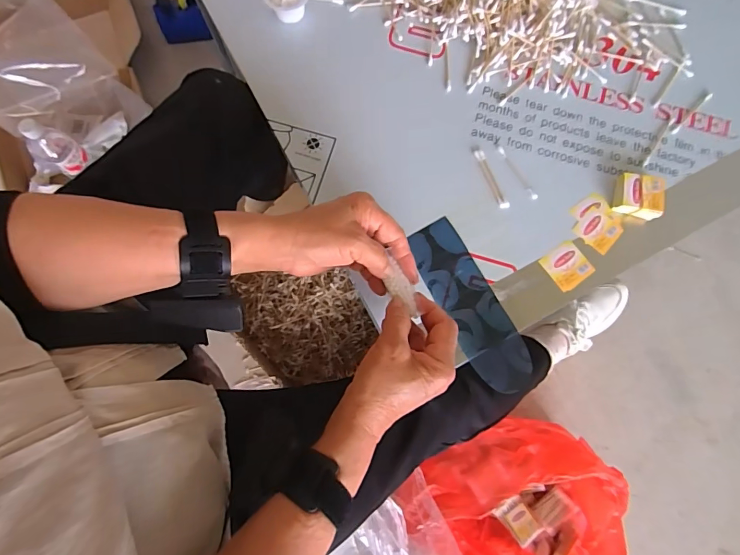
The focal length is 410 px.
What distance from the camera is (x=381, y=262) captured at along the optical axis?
1.130ft

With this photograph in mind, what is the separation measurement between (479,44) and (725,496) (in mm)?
986

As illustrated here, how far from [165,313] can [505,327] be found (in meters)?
0.324

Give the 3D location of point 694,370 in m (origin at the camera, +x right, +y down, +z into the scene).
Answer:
(0.698, 0.199, 0.889)

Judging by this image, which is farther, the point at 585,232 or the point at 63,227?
the point at 585,232

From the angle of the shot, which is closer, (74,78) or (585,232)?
(585,232)

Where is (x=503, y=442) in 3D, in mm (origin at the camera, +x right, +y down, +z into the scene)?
(250, 309, 772)

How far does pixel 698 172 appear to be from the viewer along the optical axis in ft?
1.558

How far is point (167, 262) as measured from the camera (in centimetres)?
29.7

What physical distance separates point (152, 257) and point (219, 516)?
199 mm

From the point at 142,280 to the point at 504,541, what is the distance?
0.740m

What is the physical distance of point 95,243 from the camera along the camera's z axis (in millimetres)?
275

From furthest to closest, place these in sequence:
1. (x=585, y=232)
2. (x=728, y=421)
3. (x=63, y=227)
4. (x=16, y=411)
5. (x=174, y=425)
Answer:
(x=728, y=421)
(x=585, y=232)
(x=174, y=425)
(x=63, y=227)
(x=16, y=411)

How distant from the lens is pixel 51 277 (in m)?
0.268

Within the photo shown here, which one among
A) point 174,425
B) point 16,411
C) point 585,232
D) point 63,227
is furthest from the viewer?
point 585,232

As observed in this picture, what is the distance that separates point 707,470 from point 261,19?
1140 millimetres

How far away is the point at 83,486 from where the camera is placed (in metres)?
0.200

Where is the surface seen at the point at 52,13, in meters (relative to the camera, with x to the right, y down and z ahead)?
(-0.698, -0.581, 0.909)

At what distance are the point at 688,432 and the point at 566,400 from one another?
0.263 metres

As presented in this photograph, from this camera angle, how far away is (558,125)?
48.5 centimetres

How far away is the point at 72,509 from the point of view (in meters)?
0.188

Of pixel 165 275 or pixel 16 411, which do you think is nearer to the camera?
pixel 16 411

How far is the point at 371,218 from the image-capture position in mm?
351
